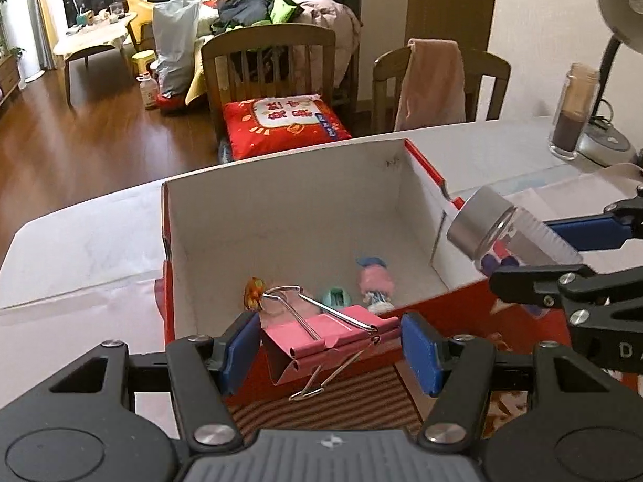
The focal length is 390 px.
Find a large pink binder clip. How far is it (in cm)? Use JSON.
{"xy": [329, 339], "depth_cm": 14.0}
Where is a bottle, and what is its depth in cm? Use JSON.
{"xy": [503, 232], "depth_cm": 17.9}
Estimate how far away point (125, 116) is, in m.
2.418
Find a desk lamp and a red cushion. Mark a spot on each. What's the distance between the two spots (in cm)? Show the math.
Desk lamp: pixel (634, 17), depth ~ 40.7 cm
Red cushion: pixel (282, 121), depth ~ 108.8 cm
Offset across the image ~ 61.0 cm
Depth offset = 108.8 - 40.7 = 68.1 cm
Straight-line distance = sqrt(offset across the image**2 + depth offset**2) = sqrt(61.0**2 + 68.1**2) = 91.4 cm
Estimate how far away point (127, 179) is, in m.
1.860
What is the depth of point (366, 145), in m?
0.433
